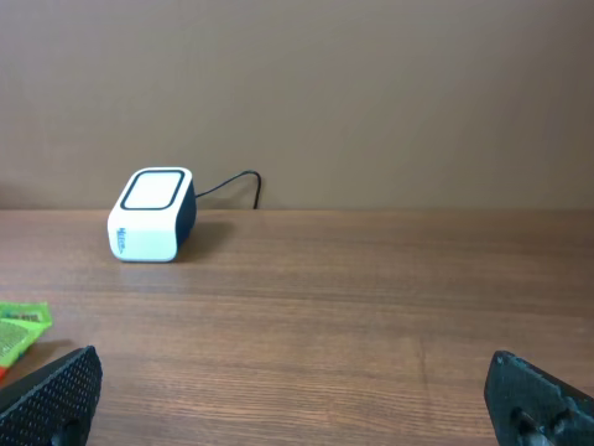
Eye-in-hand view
Tell me the sideways offset of the green plastic packet at [1, 326] relative to the end effector.

Left: 25.8 cm

How deep is the green plastic packet at [1, 326] relative to the fingertips, in the gripper's pointing direction?

20.6 cm

